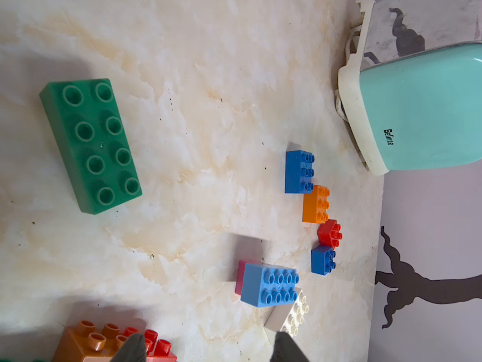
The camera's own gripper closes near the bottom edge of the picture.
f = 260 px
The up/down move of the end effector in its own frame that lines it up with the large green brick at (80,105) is 0.072 m up.
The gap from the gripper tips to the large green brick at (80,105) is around 0.119 m.
